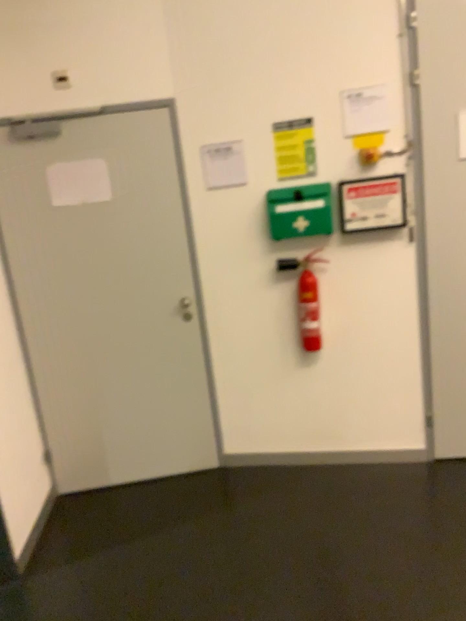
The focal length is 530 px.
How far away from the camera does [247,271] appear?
2.79 m

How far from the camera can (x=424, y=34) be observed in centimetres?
242

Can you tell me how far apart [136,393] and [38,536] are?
2.78 ft

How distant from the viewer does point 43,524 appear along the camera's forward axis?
8.98 ft

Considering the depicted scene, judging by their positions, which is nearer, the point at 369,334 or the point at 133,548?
the point at 133,548

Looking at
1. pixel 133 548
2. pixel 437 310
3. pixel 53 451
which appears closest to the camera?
pixel 133 548

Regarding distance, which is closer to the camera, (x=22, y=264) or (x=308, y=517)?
(x=308, y=517)

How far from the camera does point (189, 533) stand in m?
2.52

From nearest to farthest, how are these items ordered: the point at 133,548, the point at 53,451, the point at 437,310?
the point at 133,548 < the point at 437,310 < the point at 53,451

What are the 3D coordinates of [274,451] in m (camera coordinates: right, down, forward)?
(0.24, 0.85, 3.03)

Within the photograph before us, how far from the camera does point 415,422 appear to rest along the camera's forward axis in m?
2.86

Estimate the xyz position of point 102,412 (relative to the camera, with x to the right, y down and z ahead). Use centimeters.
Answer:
(-72, 60, 292)

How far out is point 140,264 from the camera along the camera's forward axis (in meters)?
2.78

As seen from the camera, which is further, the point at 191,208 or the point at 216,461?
the point at 216,461

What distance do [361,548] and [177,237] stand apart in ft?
5.62

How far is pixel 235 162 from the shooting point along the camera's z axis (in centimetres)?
267

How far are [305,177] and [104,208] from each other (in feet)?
3.40

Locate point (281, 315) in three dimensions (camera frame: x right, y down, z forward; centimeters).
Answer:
(27, 6, 283)

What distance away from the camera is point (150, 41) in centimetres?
257

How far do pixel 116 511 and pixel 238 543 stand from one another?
73 centimetres

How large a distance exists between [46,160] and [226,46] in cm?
104

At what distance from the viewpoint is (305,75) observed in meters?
2.53

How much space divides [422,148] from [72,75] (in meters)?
1.73
